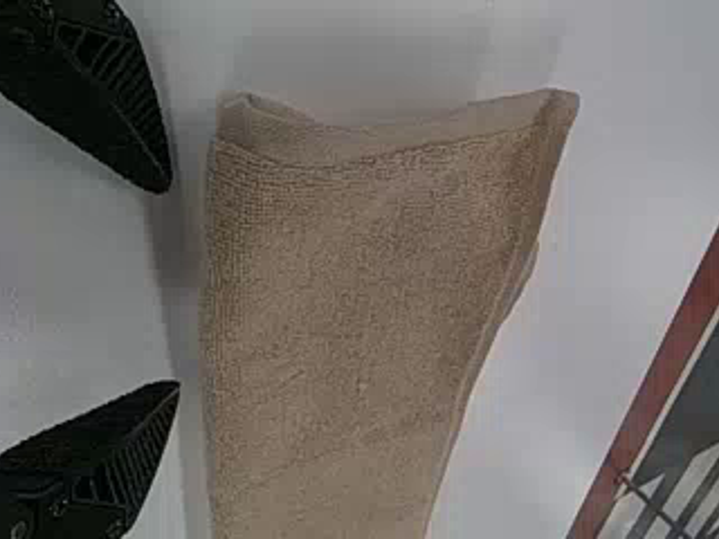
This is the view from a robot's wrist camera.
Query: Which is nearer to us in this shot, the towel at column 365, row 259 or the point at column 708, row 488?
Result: the towel at column 365, row 259
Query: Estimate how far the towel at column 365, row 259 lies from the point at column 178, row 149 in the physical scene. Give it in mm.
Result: about 92 mm
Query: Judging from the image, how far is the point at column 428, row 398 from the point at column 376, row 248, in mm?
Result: about 118 mm
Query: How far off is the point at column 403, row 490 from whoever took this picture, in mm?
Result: about 327 mm
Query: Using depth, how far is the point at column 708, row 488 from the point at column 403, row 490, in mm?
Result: about 5594 mm
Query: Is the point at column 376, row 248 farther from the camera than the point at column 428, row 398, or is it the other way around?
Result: the point at column 428, row 398
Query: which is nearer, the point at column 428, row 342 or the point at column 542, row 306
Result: the point at column 428, row 342
